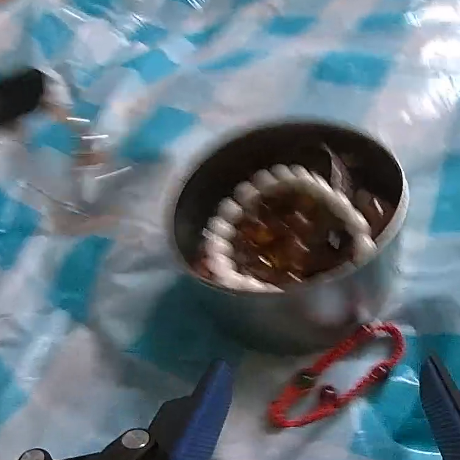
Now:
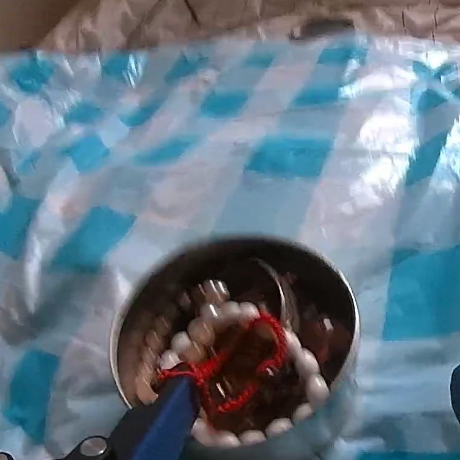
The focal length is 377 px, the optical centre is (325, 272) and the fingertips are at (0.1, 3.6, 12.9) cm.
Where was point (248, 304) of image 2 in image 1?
[304, 172]
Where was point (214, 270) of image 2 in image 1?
[273, 153]
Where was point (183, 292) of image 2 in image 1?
[242, 170]
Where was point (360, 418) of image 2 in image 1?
[399, 301]
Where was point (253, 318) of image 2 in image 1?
[308, 183]
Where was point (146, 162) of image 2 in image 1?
[211, 71]
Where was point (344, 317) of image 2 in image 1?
[394, 196]
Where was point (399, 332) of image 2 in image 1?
[446, 225]
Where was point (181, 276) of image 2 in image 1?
[240, 155]
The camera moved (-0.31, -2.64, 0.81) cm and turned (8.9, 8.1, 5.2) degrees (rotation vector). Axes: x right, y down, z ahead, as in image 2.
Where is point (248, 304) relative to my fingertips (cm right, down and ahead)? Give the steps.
Same point in image 1: (304, 172)
Lens distortion: small
Corrected for the turn = (304, 172) rotated by (-8.9, -8.1, -5.2) degrees = (245, 236)
Disparity in y = 236 − 304 = -68 px
Pixels from centre = 236 − 272 = -36 px
Depth = (focal length × move down − pixels from centre × move ahead) / disparity = (377 × (-2.64) − (-36) × 0.81) / (-68) = (-995.28 − (-29.16)) / (-68) = -966.12 / (-68) = 14.2 cm
Right of the camera = (x − centre x) × depth / focal length = (248 − 325) × 14.2 / 377 = -2.9 cm
Down from the camera = (y − centre y) × depth / focal length = (304 − 272) × 14.2 / 377 = 1.2 cm
From the fingertips = (right, down, depth) − fingertips = (-2.9, 1.2, 14.2) − (0.1, 3.6, 12.9) = (-3.0, -2.4, 1.3) cm
Between the fingers? no
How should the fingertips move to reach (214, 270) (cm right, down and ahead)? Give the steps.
Same point in image 1: (273, 153)
Lens distortion: too large to triangulate
Depth ≈ 16.7 cm
Right of the camera ≈ -5.1 cm
Down from the camera ≈ -0.1 cm
From the fingertips = (right, down, depth) − fingertips = (-5.1, -0.1, 16.7) − (0.1, 3.6, 12.9) = (-5.2, -3.7, 3.8) cm
Between the fingers? no
